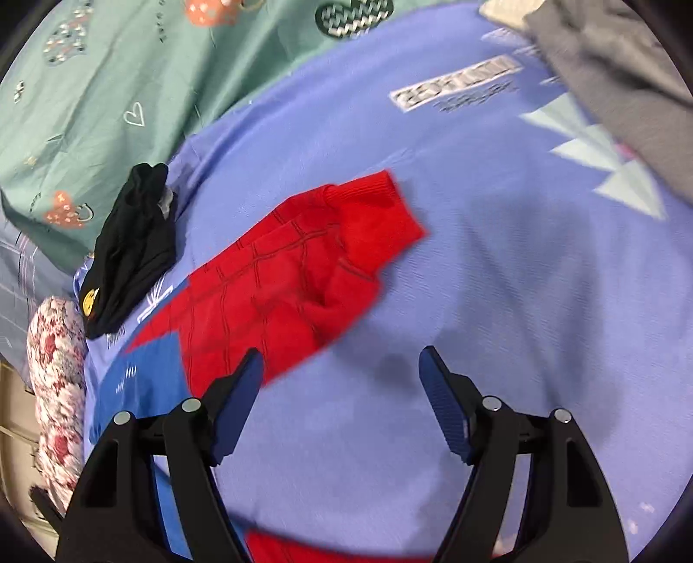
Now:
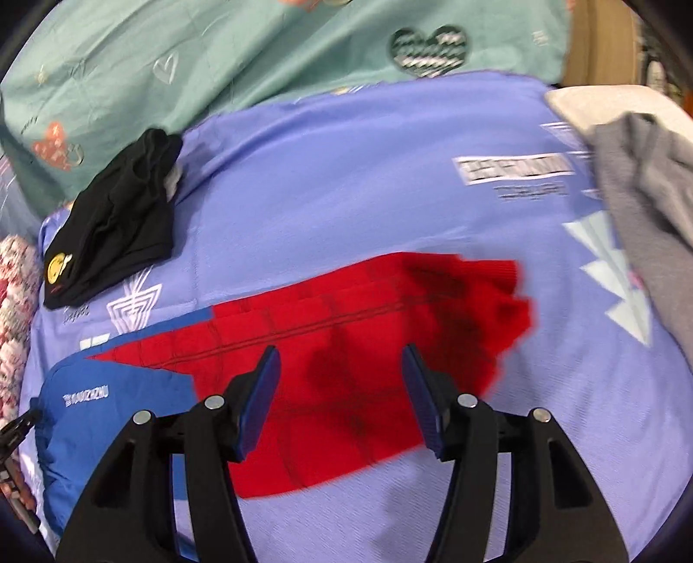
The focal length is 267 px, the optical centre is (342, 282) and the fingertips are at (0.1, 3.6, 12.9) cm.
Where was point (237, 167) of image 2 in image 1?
[215, 172]
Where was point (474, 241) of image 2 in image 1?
[418, 157]
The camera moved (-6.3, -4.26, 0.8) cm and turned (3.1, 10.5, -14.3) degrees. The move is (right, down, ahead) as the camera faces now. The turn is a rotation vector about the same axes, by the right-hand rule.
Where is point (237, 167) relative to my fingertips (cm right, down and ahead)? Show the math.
Match in image 1: (215, 172)
Lens distortion: too large to triangulate
Depth by eye ~ 27.8 cm
Right of the camera ~ -12.6 cm
Down from the camera ~ -13.7 cm
Offset = (right, down, depth) - fingertips = (-12.6, -13.7, 27.8) - (0.1, 3.6, 12.9) = (-12.7, -17.3, 14.9) cm
Would the fingertips close on that exact spot? no
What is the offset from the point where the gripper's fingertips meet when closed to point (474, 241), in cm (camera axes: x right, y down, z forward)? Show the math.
Match in image 1: (418, 157)
Lens distortion: large, but it mostly cancels out here
Corrected for the turn = (418, 157) rotated by (-3.1, -10.5, 14.3) degrees = (391, 194)
Shift in x = 391 - 474 = -83 px
Pixels from centre = 391 - 342 = 49 px
Depth = (focal length * move right - pixels from centre * move ahead) / shift = (267 * (-6.3) - 49 * 0.8) / (-83) = (-1682.1 - 39.2) / (-83) = -1721.3 / (-83) = 20.7 cm
Right of the camera ~ 11.3 cm
Down from the camera ~ -3.5 cm
Offset = (right, down, depth) - fingertips = (11.3, -3.5, 20.7) - (0.1, 3.6, 12.9) = (11.2, -7.1, 7.8) cm
Would the fingertips close on that exact spot? no
